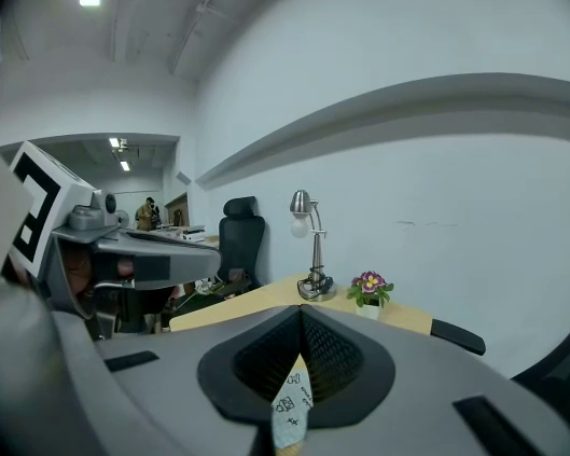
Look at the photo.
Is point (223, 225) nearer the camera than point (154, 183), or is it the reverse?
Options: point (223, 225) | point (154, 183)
point (223, 225)
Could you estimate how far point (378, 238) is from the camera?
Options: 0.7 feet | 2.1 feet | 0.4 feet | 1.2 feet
2.1 feet
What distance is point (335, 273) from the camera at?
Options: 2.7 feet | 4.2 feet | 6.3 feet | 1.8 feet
2.7 feet
